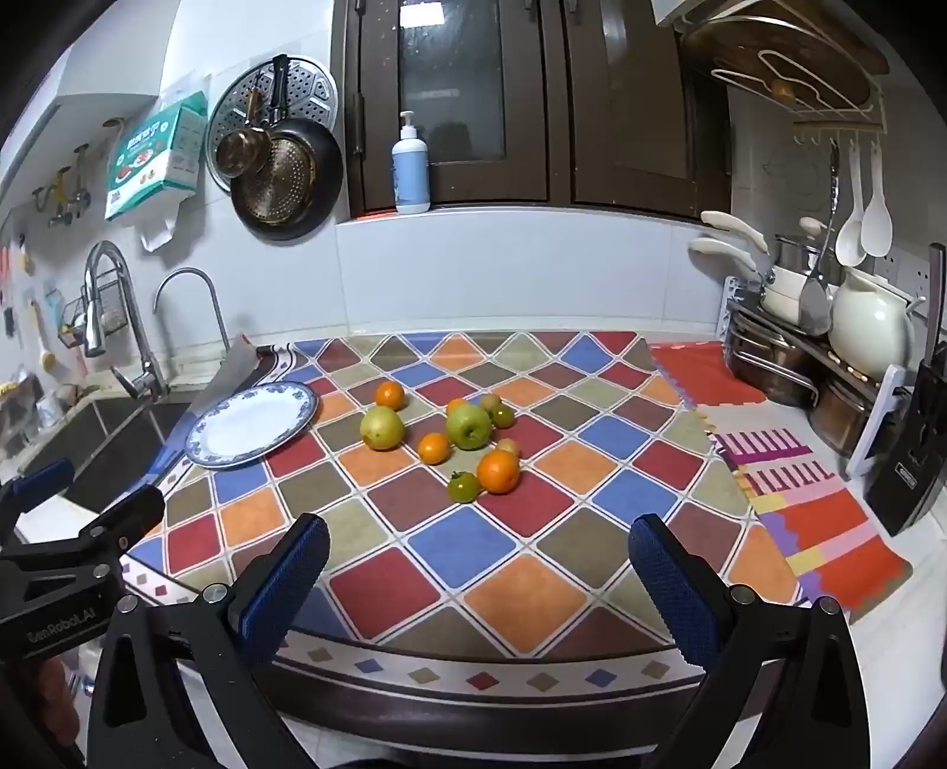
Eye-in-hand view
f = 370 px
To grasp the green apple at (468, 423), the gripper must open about 4.9cm.
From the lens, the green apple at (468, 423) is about 38.1cm away.
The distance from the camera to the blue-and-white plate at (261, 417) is 46.8cm.
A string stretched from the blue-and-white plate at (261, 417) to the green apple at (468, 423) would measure 32.1cm.
